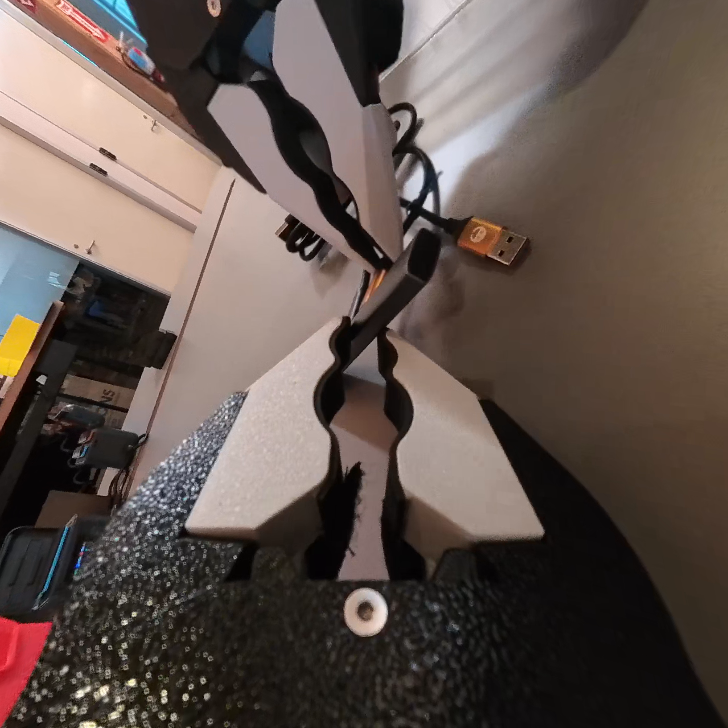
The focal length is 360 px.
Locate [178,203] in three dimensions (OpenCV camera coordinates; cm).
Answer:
(-217.2, -187.4, 418.3)

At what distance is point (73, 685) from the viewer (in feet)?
0.150

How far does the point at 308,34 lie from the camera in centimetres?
12.3

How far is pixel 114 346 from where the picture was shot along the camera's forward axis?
3555 mm

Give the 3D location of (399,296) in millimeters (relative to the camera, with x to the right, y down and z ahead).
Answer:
(11, -21, 112)

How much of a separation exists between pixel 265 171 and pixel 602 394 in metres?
0.157

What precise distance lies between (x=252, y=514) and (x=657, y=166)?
16.1 cm

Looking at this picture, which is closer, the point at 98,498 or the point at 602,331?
the point at 602,331

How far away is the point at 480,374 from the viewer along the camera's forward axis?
0.142 m

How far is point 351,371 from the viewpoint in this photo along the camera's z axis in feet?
0.660

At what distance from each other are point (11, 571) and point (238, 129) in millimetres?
458

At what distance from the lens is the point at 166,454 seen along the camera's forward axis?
1.240ft

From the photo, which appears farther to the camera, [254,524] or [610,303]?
[610,303]

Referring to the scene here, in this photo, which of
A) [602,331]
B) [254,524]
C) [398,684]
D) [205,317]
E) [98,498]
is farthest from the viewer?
[98,498]

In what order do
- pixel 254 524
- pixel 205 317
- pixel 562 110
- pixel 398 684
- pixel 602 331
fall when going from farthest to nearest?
pixel 205 317 > pixel 562 110 > pixel 602 331 > pixel 254 524 > pixel 398 684

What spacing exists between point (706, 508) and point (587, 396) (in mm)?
38

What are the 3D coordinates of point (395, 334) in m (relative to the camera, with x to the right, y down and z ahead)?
(0.011, -0.010, 0.124)

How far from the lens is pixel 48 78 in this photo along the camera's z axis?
11.659 feet

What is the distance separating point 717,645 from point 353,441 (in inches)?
5.23

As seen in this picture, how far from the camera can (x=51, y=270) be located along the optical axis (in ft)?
10.775

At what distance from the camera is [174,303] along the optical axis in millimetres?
633

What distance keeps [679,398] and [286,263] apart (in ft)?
0.968

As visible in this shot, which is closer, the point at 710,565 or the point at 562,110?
the point at 710,565
